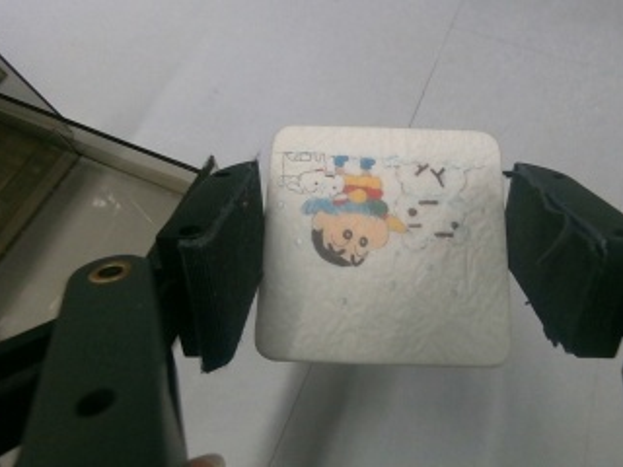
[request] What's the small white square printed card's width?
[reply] The small white square printed card is approximately 2.0 inches in width.
